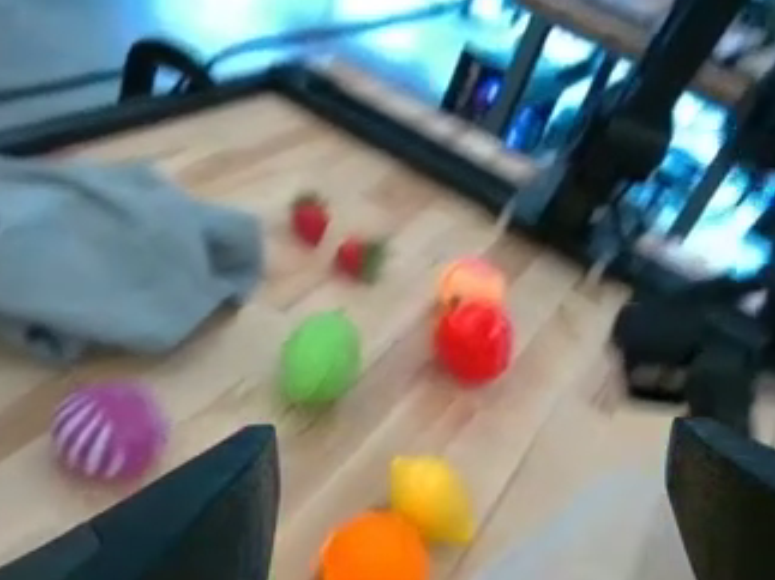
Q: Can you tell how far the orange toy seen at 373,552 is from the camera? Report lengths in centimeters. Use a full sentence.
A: Looking through the camera, the orange toy seen at 373,552 is about 38.2 cm away.
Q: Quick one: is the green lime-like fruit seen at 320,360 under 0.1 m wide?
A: yep
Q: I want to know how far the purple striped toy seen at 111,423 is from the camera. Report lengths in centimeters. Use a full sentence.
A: The purple striped toy seen at 111,423 appears at a camera distance of 38.4 cm.
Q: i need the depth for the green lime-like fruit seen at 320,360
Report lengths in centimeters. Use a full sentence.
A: From the viewpoint of this photo, the green lime-like fruit seen at 320,360 is 47.8 cm away.
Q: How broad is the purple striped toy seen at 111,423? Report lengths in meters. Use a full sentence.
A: Measured across, the purple striped toy seen at 111,423 comes to 0.054 m.
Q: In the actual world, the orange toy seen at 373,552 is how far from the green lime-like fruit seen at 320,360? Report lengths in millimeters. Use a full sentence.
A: Between the orange toy seen at 373,552 and the green lime-like fruit seen at 320,360, the distance is 135 mm.
